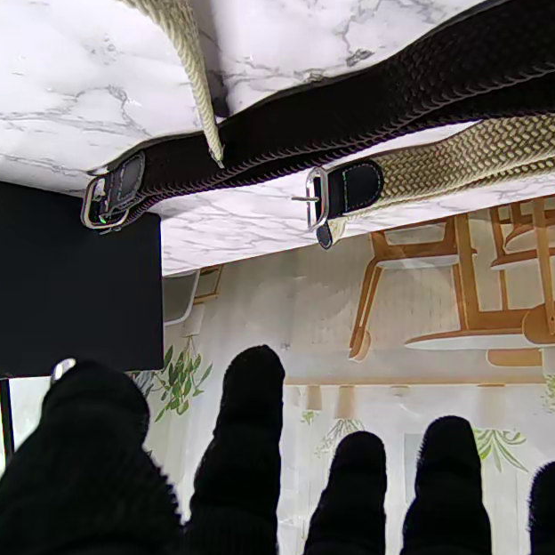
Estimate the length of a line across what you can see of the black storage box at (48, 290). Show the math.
Real size ~ 13.7 cm
Edges: (46, 191), (51, 368)
Apparent size = sqrt((51 - 46)**2 + (368 - 191)**2) = 177 px
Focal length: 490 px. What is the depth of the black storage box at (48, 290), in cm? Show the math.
Distance from the camera = focal length * real size / apparent size = 490 * 13.7 / 177 = 37.9 cm
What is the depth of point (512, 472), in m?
0.593
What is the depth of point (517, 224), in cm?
62.7
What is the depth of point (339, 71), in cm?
23.1
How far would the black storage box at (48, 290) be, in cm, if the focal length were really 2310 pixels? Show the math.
Distance from the camera = focal length * real size / apparent size = 2310 * 13.7 / 177 = 178.8 cm
